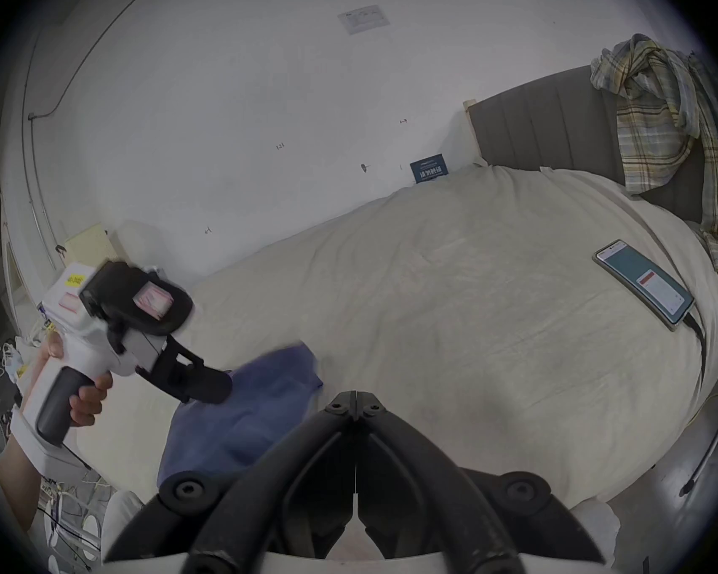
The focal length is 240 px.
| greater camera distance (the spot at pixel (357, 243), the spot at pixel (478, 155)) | The spot at pixel (478, 155) |
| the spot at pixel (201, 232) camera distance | 1237mm |
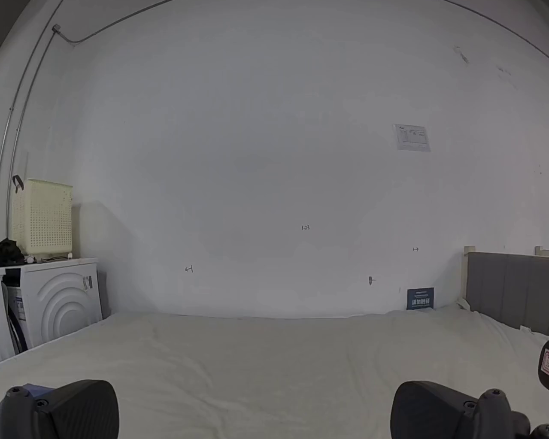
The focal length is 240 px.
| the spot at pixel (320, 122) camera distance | 1300mm |
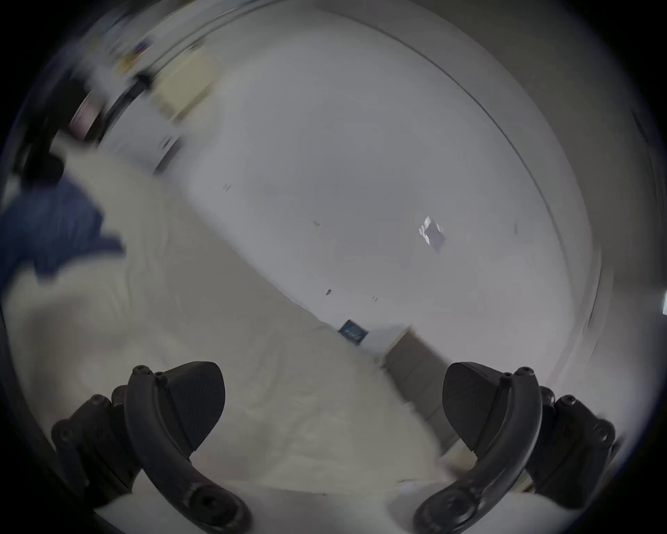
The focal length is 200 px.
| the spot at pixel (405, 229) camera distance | 1264mm |
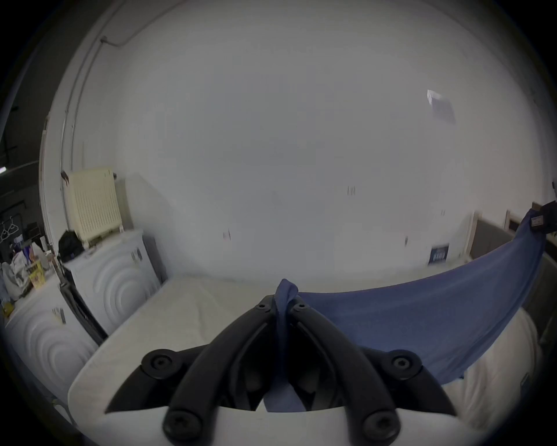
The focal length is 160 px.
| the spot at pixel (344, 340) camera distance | 58mm |
